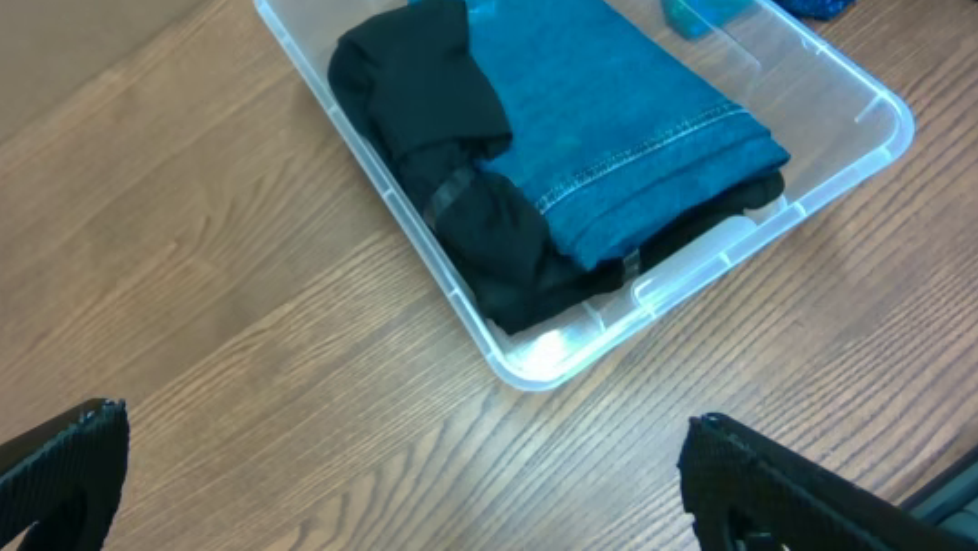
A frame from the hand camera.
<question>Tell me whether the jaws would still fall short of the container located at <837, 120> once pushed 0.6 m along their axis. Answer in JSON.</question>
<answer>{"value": false}</answer>
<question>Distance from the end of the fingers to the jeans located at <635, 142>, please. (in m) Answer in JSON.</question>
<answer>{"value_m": 0.344}</answer>
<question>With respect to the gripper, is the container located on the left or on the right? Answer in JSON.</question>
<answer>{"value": "right"}</answer>
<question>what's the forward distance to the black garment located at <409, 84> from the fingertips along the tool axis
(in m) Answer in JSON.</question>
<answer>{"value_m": 0.345}</answer>
